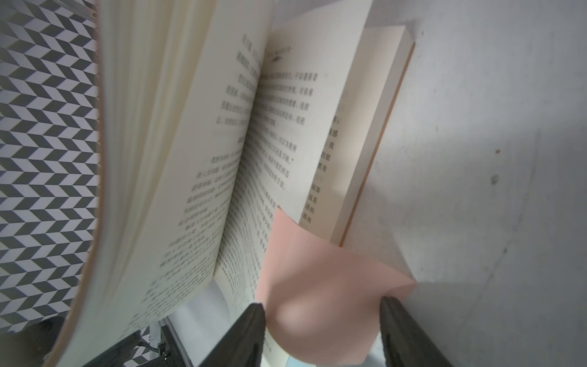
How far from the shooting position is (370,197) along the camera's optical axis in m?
0.100

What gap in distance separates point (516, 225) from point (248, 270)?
0.449 feet

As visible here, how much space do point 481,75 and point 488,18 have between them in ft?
0.058

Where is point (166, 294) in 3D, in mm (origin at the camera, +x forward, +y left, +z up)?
(120, 78, -58)

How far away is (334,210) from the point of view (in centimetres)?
10.7

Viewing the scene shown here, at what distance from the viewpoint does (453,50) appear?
0.077 meters

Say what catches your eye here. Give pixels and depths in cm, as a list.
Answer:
- pink sticky note (324, 279): 9.0 cm

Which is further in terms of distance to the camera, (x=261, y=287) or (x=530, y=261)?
(x=261, y=287)

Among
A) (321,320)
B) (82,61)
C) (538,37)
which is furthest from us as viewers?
(82,61)

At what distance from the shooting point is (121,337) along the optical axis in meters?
0.102

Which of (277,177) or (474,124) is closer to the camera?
(474,124)

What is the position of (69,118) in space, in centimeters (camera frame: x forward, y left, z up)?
(46.2, 51.8, 14.7)

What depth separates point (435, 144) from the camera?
0.264 ft

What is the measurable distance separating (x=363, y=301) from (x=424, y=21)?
0.110m

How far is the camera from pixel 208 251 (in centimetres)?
14.6

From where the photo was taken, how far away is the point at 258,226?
130 mm

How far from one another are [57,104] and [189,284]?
1.938 ft

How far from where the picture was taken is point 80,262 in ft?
1.612
